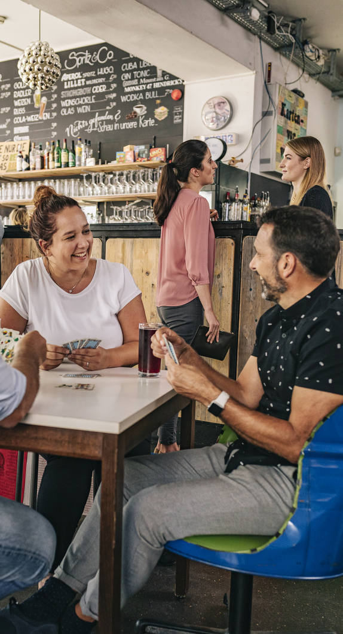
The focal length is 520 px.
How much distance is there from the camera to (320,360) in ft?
4.08

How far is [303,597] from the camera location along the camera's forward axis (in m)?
1.86

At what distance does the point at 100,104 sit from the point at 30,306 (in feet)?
17.5

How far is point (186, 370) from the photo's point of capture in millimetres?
1385

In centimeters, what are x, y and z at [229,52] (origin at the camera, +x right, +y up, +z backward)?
(56, 253, -502)

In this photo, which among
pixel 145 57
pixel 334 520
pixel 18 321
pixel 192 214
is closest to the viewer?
pixel 334 520

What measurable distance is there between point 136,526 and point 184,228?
193 centimetres

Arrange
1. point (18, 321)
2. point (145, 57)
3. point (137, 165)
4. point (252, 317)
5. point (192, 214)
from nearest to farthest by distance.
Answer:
1. point (18, 321)
2. point (192, 214)
3. point (252, 317)
4. point (145, 57)
5. point (137, 165)

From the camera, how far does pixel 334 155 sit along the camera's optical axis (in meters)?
7.37

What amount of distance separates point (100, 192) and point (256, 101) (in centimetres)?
206

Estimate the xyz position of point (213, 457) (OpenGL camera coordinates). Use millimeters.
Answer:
(126, -419, -1563)

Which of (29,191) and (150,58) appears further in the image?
(29,191)

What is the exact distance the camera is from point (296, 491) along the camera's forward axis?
3.89 feet

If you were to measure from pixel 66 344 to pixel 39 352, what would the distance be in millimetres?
294

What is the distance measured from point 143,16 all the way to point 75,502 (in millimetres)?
3956

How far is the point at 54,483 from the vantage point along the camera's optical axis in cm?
169

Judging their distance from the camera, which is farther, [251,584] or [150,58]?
[150,58]

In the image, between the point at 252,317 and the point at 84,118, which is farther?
the point at 84,118

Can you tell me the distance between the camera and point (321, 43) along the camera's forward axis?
625cm

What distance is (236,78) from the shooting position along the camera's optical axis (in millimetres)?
5395

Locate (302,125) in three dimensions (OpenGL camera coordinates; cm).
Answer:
(157, 229, -628)

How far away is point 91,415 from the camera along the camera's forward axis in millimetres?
1130

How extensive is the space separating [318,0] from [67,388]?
525cm
